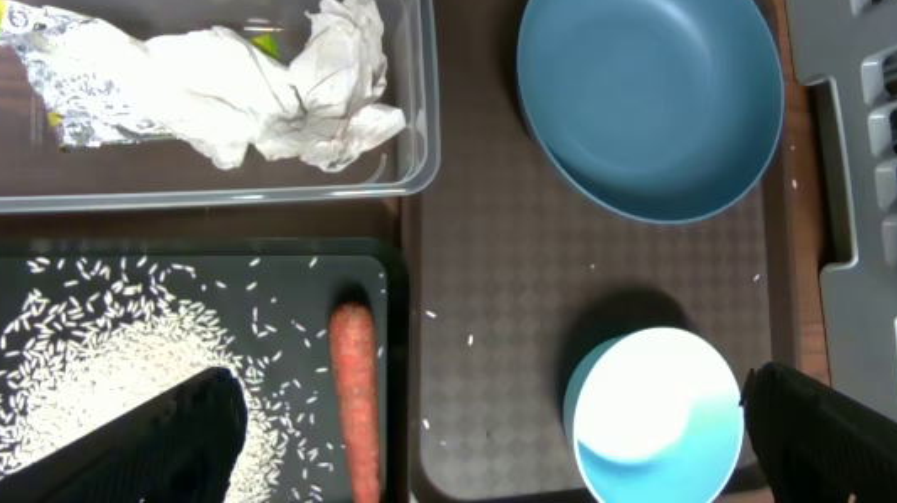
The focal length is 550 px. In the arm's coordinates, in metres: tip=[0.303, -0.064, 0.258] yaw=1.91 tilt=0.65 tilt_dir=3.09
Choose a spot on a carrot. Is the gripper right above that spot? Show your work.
Carrot: at (349, 323)
Where the gripper would land: (373, 311)
Offset right in the image ≈ -0.013 m
Offset up in the image ≈ -0.008 m
Image right, in the arm's axes = (cos(yaw), sin(yaw)) = (cos(1.91), sin(1.91)) = (-0.333, 0.943)
Image up, in the arm's axes = (-sin(yaw), cos(yaw)) = (-0.943, -0.333)
Move = offset right · image right + offset up · image up = -0.013 · (-0.333, 0.943) + (-0.008) · (-0.943, -0.333) = (0.012, -0.010) m
Target = tip + move = (0.303, -0.064) + (0.012, -0.010) = (0.315, -0.074) m
Distance to move = √(0.012² + (-0.010)²) = 0.016 m
Lined up (within 0.02 m)? 0.016 < 0.02, so yes
